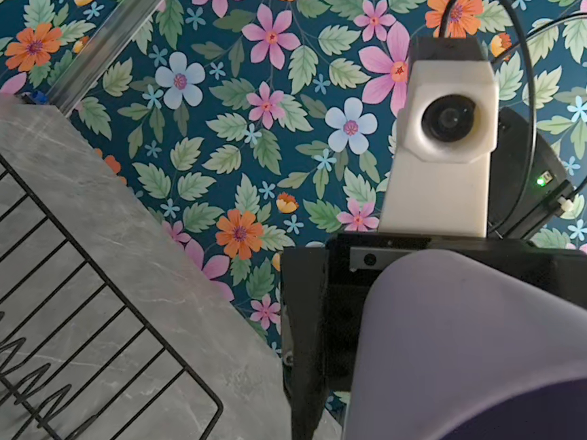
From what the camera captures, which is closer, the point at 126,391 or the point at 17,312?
the point at 17,312

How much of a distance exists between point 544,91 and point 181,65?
0.605 meters

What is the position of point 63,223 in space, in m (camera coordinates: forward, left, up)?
(0.630, 0.292, -0.003)

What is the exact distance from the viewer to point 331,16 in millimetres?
738

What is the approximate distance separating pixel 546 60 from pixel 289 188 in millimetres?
464

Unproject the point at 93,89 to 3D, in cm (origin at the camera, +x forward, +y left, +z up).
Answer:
(84.8, 34.5, 21.5)

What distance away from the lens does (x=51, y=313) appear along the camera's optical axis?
52.1 centimetres

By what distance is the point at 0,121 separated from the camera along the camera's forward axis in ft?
2.201

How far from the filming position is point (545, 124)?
690 mm

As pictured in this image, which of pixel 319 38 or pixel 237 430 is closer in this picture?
pixel 237 430

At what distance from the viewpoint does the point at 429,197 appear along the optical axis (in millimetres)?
200

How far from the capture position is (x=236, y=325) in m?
0.766

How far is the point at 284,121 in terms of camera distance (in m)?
0.786

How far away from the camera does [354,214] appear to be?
0.790 metres

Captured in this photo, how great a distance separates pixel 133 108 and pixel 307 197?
0.338 metres

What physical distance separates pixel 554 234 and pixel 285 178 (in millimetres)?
469

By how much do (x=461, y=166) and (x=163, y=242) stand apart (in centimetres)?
64.9

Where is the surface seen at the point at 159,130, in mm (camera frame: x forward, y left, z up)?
(838, 231, 149)

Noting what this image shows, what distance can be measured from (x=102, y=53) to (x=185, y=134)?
0.583ft

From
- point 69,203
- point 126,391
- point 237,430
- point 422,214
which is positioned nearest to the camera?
point 422,214

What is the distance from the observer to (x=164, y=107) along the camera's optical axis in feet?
2.715

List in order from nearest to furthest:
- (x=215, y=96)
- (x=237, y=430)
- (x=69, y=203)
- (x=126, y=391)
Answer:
(x=126, y=391) < (x=237, y=430) < (x=69, y=203) < (x=215, y=96)

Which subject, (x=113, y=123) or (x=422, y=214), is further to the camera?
(x=113, y=123)
